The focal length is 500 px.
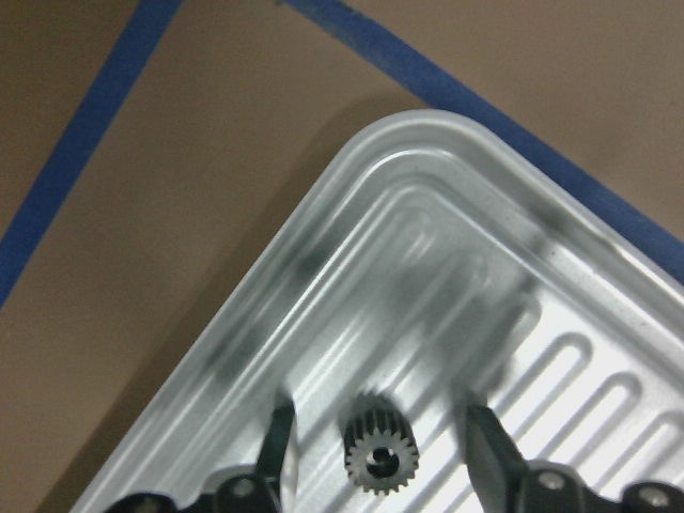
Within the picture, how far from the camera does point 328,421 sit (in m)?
0.152

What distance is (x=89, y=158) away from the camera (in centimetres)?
14.4

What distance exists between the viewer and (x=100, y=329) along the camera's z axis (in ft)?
0.495

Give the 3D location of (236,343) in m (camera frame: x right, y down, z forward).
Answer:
(-0.032, 0.026, 0.149)

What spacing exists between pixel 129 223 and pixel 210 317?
0.119 feet

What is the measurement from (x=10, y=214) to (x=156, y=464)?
87 millimetres

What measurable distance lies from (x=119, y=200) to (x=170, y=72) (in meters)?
0.040

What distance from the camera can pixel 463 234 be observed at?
14.4 cm

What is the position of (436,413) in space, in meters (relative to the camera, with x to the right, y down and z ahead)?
(0.028, 0.048, 0.151)

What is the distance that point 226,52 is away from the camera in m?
0.140

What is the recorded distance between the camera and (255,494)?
0.354 ft

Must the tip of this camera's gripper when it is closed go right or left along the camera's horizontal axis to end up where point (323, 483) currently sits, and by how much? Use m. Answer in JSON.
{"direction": "left", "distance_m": 0.018}

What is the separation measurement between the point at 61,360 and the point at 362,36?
0.432 ft

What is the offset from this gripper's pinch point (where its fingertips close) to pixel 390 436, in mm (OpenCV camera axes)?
(1, -7, -20)

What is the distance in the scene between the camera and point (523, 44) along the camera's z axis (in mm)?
139

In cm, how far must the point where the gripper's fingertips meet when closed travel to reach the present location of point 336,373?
2.8

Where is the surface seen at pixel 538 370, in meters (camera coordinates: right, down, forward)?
(0.058, 0.034, 0.149)

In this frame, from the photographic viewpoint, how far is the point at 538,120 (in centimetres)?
14.1

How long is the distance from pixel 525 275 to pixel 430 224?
1.25 inches

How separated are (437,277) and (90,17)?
0.403 feet

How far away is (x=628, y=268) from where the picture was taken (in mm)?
137
